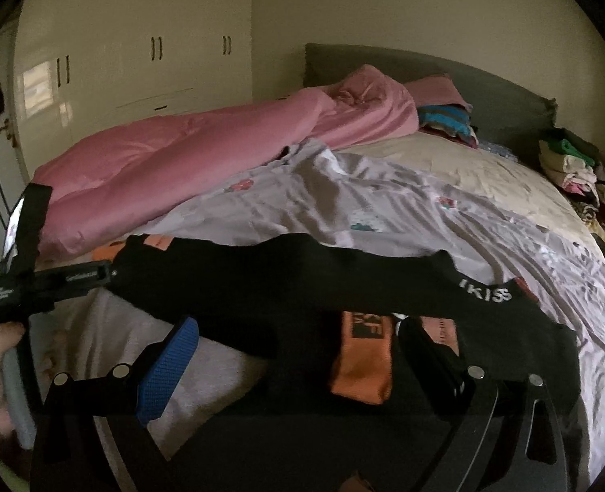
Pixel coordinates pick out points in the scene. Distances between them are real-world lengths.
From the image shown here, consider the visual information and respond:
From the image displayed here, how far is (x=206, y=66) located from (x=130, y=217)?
85.00 inches

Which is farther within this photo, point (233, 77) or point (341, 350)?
point (233, 77)

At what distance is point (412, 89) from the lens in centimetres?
130.4

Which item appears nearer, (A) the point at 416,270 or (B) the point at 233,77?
(A) the point at 416,270

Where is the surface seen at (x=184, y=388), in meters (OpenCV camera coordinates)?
(-0.101, 0.121, 0.169)

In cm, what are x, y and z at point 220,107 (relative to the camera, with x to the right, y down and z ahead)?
(-80.1, -136.4, 207.4)

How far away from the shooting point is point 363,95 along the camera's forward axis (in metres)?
1.033

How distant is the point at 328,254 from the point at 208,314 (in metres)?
0.149

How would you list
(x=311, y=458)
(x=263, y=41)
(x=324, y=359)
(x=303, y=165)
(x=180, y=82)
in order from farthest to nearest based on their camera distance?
(x=263, y=41), (x=180, y=82), (x=303, y=165), (x=324, y=359), (x=311, y=458)

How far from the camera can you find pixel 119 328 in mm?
209

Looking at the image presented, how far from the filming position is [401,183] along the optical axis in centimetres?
49.8

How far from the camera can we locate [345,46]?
1.547 m

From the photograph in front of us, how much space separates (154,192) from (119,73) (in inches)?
66.60

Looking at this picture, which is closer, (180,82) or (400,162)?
(400,162)

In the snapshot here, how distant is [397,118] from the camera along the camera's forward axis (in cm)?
102.1

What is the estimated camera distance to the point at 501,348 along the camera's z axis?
18.8cm

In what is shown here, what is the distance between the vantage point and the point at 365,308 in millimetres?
234

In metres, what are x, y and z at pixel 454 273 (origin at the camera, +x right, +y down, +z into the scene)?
(0.195, 0.034, 0.275)

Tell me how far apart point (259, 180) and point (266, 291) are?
0.345 metres

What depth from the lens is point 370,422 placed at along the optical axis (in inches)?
5.89

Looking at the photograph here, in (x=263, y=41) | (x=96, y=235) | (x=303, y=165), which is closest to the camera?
(x=96, y=235)

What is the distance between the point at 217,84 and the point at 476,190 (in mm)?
2326

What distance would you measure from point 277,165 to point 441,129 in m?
1.219
